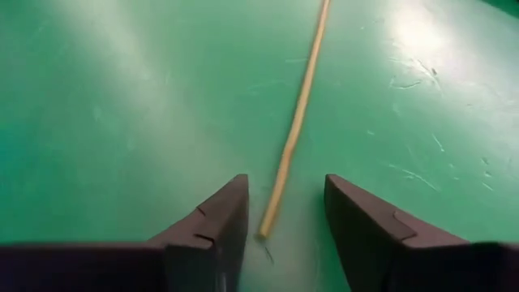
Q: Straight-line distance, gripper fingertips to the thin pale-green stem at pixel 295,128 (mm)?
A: 30 millimetres
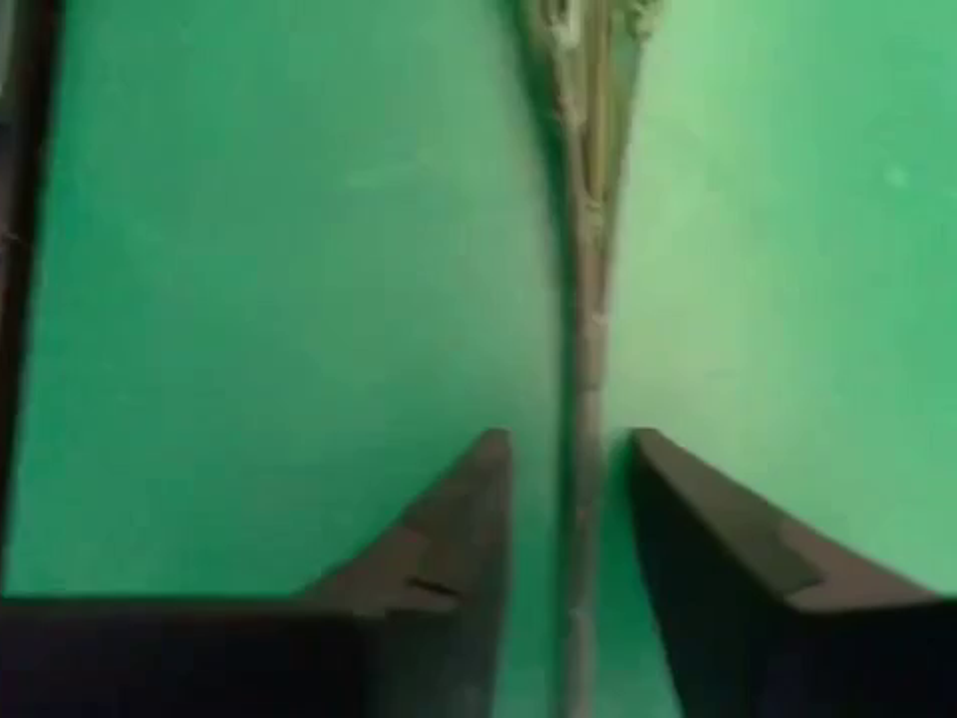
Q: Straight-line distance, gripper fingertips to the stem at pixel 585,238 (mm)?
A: 38 millimetres
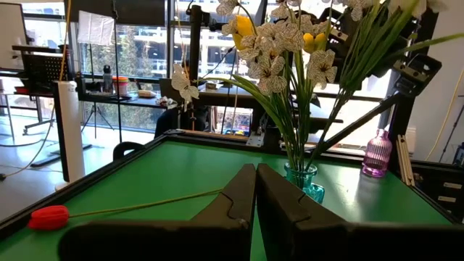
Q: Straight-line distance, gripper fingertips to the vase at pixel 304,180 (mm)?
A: 234 millimetres
